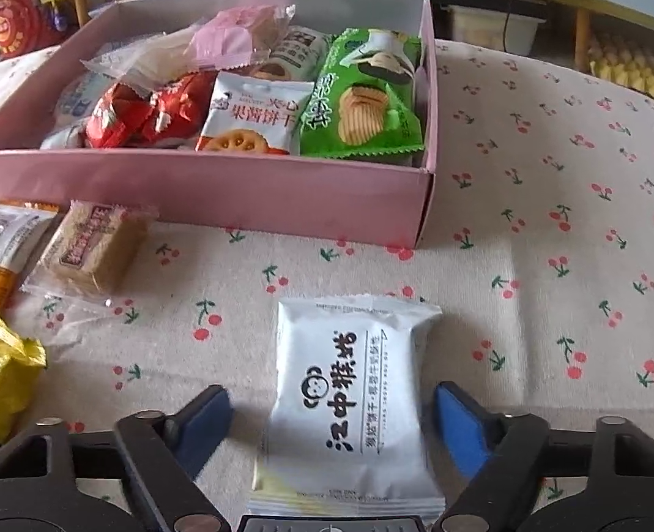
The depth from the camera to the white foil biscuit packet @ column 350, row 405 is 13 centimetres.
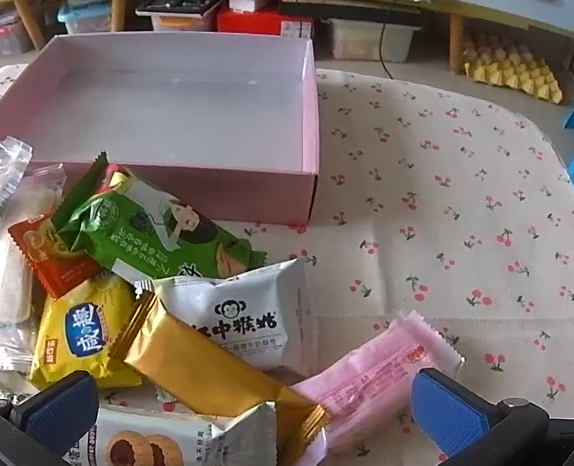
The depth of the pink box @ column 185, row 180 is 29 centimetres.
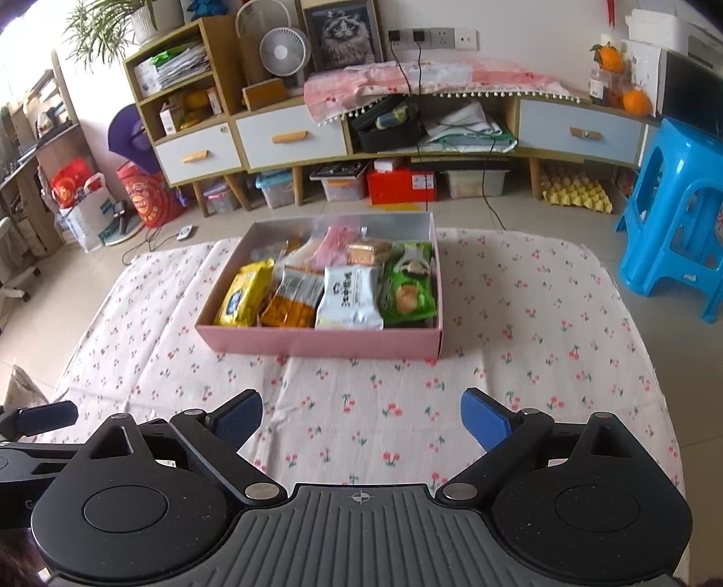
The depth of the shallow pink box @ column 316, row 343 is 32 centimetres.
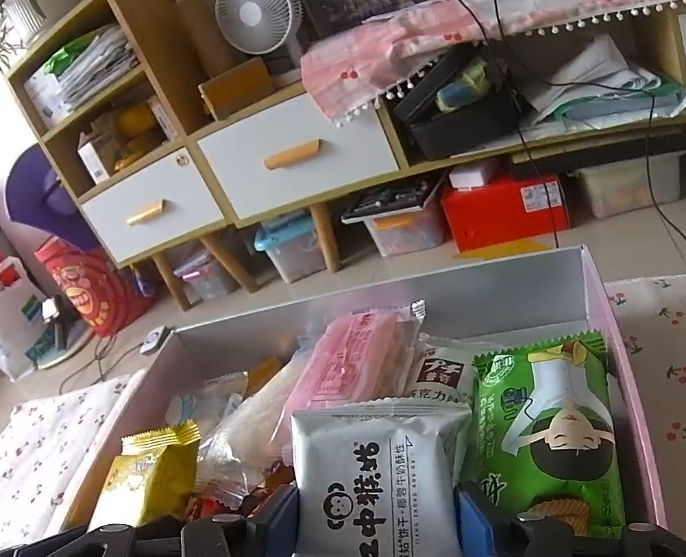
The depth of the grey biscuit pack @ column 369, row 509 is 12 centimetres.
